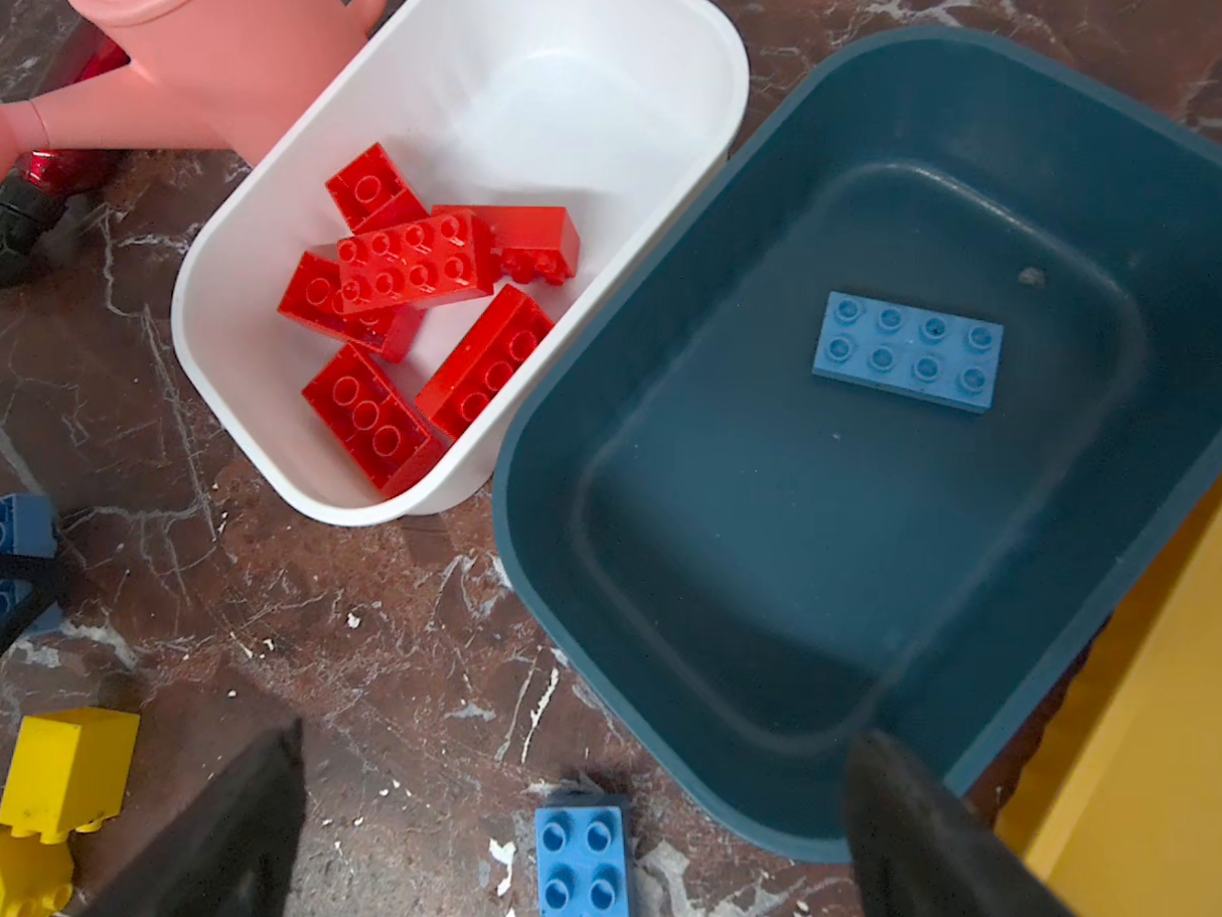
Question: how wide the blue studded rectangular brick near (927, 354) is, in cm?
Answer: 3.3 cm, roughly.

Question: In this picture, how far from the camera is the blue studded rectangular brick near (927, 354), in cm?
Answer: 26.1 cm from the camera.

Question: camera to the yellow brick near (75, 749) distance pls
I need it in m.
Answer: Around 0.284 m.

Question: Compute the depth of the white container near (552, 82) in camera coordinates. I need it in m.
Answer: Roughly 0.352 m from the viewpoint.

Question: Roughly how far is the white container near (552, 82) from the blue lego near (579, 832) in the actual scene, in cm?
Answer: I'd say 31.4 cm.

